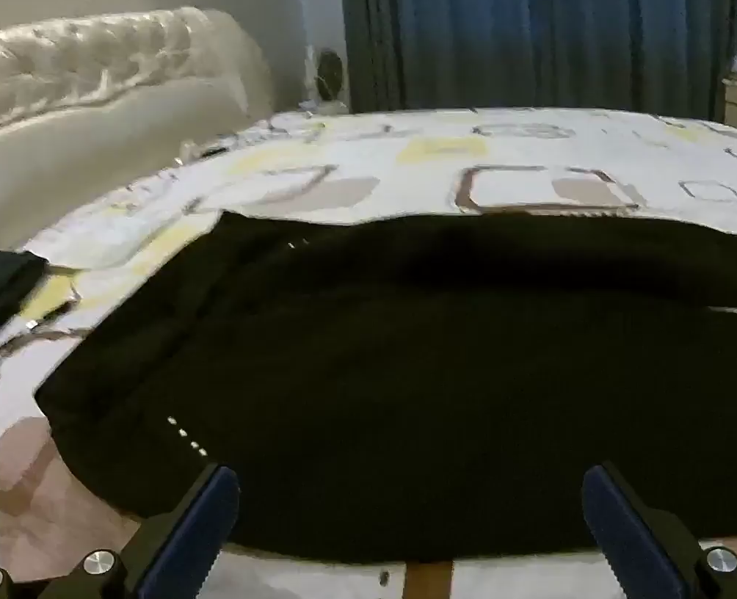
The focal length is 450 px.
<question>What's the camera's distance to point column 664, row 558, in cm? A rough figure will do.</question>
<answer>6</answer>
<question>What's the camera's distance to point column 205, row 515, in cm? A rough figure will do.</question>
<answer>9</answer>
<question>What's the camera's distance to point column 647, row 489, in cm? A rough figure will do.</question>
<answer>16</answer>
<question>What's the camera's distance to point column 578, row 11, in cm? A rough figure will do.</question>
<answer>236</answer>
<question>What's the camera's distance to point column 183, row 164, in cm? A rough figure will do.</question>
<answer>114</answer>
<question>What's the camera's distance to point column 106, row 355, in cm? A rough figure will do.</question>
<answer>29</answer>
